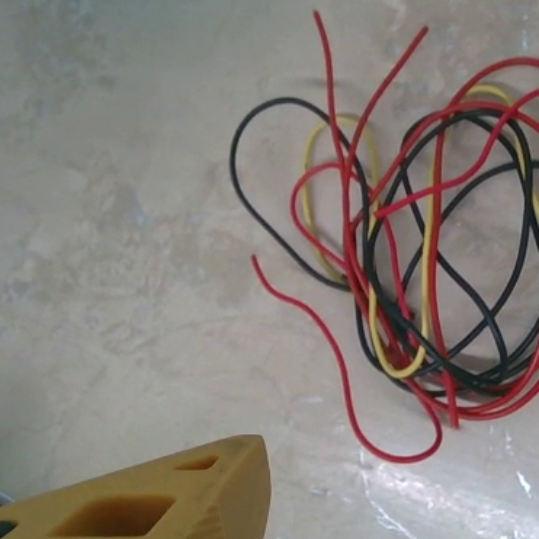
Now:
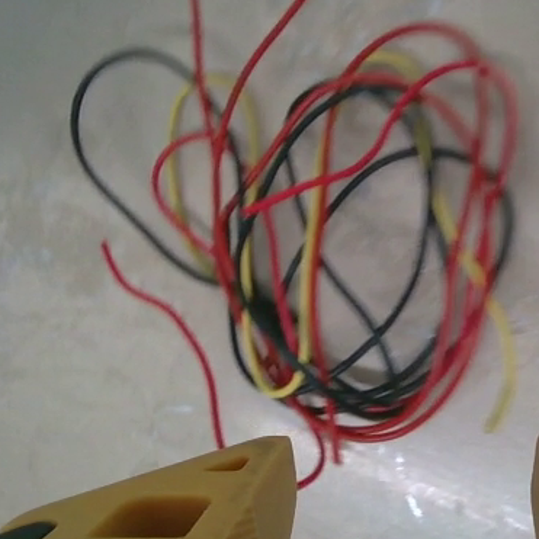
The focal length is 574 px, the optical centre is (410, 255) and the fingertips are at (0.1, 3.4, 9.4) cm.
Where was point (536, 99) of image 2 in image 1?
out of view
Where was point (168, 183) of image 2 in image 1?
[303, 206]
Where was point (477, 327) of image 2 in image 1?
out of view
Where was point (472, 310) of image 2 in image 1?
out of view
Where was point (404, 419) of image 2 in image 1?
[512, 397]
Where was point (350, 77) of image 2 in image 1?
[455, 106]
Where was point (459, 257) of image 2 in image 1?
out of view
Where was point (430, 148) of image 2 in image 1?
[526, 161]
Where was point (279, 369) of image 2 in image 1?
[400, 355]
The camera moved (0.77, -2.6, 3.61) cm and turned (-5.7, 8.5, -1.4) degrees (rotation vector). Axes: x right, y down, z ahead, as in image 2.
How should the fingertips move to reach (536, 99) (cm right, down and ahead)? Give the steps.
In image 1: out of view, so can't triangulate
Estimated depth ≈ 21.6 cm
Right of the camera = (x - centre x) × depth / focal length = (536 - 410) × 21.6 / 574 = 4.7 cm
Down from the camera = (y - centre y) × depth / focal length = (99 - 255) × 21.6 / 574 = -5.9 cm
From the fingertips = (right, down, depth) - fingertips = (4.7, -5.9, 21.6) - (0.1, 3.4, 9.4) = (4.6, -9.3, 12.2) cm
Is that point where the fingertips would close? no
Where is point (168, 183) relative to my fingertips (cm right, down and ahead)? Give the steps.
In image 1: (303, 206)
Lens distortion: small
With the camera's turn undone = (303, 206) rotated by (5.7, -8.5, 1.4) degrees = (211, 141)
Shift in x = 211 - 168 = 43 px
Pixels from centre = 211 - 410 = -199 px
Depth = (focal length × move right - pixels from centre × move ahead) / shift = (574 × 0.77 - (-199) × 3.61) / 43 = (441.98 - (-718.39)) / 43 = 1160.37 / 43 = 27.0 cm
Right of the camera = (x - centre x) × depth / focal length = (168 - 410) × 27.0 / 574 = -11.4 cm
Down from the camera = (y - centre y) × depth / focal length = (183 - 255) × 27.0 / 574 = -3.4 cm
From the fingertips = (right, down, depth) - fingertips = (-11.4, -3.4, 27.0) - (0.1, 3.4, 9.4) = (-11.5, -6.8, 17.6) cm
Is that point where the fingertips would close? no
